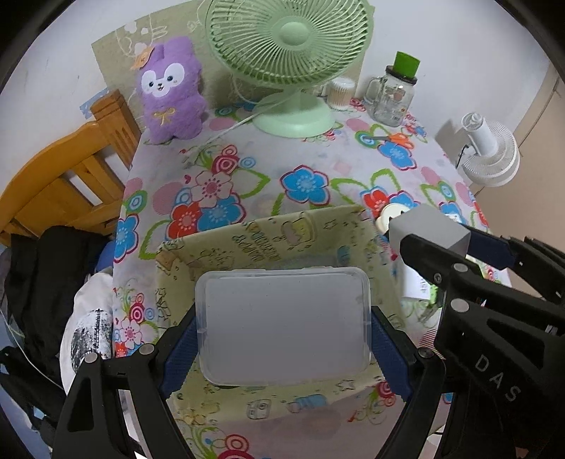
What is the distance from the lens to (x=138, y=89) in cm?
26.5

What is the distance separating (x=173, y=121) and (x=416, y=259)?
431mm

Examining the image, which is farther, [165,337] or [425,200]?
[425,200]

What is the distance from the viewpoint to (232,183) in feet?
1.051

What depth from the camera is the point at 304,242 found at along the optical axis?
219 mm

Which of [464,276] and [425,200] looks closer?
[464,276]

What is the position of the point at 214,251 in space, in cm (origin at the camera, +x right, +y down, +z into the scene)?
(-6.5, 0.4, 19.6)

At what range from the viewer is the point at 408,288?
23.5cm

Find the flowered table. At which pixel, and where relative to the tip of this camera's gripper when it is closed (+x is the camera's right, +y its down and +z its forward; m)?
(318, 159), offset (0.058, -0.184, 0.216)

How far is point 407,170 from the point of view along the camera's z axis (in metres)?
0.351

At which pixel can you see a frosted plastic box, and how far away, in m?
(286, 323), 0.093 m

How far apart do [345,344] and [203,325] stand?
0.220 feet

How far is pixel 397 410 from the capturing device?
19.2 centimetres

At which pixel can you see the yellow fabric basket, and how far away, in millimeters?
(247, 233), 185 millimeters

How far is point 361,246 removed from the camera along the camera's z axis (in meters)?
0.197

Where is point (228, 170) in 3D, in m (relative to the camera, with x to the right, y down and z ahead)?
(-0.091, -0.124, 0.330)

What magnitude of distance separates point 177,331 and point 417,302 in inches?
11.35

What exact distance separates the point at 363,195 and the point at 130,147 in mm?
516

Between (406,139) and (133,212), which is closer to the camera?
(133,212)

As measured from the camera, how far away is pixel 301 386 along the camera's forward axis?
5.98 inches

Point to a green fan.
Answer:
(290, 42)
